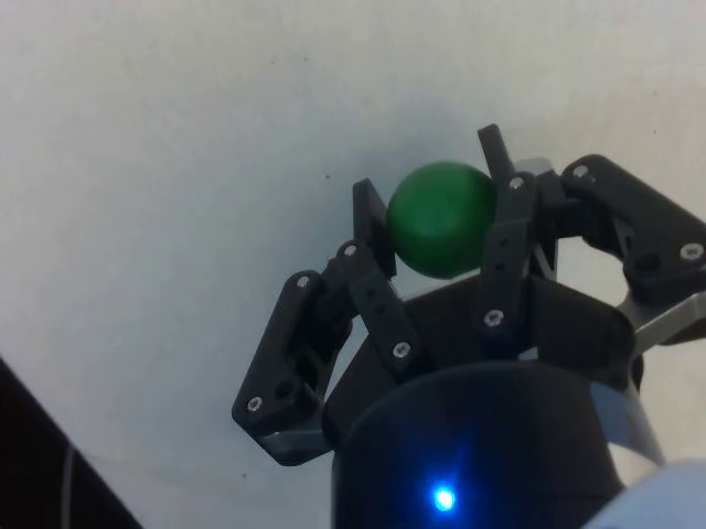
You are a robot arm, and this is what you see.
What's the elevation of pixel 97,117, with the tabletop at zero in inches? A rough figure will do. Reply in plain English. Pixel 97,117 is 0 inches above the tabletop.
